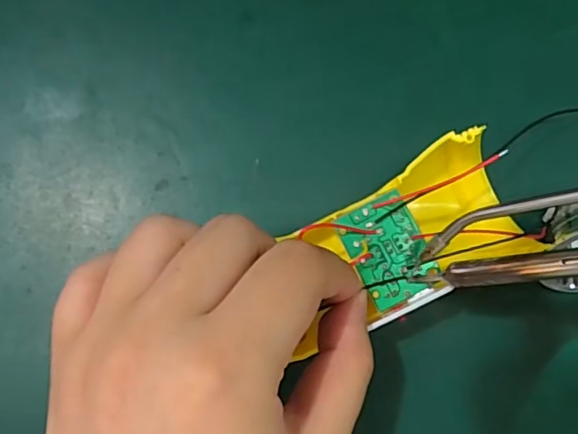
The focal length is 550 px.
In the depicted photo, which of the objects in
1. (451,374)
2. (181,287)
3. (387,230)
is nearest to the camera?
(181,287)

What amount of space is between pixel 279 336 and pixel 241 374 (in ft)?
0.045

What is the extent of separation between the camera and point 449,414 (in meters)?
0.207

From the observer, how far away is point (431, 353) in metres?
0.210

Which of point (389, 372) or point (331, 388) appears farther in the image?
point (389, 372)

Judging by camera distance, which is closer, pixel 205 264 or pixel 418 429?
pixel 205 264

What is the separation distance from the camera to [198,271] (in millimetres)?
140

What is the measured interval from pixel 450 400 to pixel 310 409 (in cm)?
8.3

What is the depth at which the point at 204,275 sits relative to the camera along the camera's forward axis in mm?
139

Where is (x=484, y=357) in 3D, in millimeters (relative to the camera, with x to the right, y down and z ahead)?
(75, 54, 211)

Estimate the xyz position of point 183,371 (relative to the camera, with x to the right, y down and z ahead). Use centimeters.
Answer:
(-2.3, 3.4, 12.1)

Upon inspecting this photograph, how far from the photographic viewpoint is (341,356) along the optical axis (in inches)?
6.27

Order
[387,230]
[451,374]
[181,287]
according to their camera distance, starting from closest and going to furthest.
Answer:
[181,287] < [387,230] < [451,374]

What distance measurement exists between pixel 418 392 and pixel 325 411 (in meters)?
0.072

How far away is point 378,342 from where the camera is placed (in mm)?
210

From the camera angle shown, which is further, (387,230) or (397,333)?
(397,333)

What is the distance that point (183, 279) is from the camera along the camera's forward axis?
0.138 meters

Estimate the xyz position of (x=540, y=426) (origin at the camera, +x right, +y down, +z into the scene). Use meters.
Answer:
(0.094, 0.078, 0.206)

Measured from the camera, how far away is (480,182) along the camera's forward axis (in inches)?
8.49

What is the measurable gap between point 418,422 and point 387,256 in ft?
0.222

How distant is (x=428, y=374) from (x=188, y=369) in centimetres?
11.9

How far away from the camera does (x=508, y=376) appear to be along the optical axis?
0.209 m
